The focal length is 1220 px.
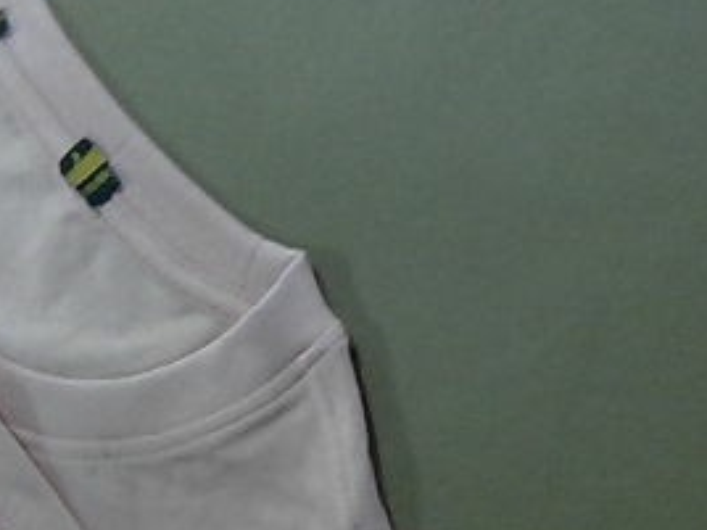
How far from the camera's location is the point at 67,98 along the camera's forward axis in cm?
32.7

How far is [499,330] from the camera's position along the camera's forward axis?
0.930 ft

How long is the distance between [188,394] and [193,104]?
2.91 inches

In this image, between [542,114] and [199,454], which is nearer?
[542,114]

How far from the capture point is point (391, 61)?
0.30 metres

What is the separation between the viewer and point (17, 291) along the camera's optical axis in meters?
0.33

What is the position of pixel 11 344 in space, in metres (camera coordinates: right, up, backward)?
(-0.091, -0.021, -0.328)

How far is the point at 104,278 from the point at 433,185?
0.299 ft

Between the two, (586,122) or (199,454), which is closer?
(586,122)

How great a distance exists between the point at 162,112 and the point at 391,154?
6.4 cm

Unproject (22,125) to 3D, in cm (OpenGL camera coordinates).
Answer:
(-8.8, 3.7, -33.2)

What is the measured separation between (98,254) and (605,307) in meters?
0.13

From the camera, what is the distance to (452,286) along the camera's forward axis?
28.9 cm

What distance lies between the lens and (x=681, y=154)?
27.3 centimetres

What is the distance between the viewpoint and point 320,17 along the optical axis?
30.5 cm

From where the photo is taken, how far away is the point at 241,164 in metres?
0.31

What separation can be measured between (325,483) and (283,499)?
0.01 meters

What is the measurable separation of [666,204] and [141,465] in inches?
5.73

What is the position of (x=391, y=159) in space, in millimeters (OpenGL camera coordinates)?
(9, 25, -297)

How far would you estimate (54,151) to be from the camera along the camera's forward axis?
1.075 feet
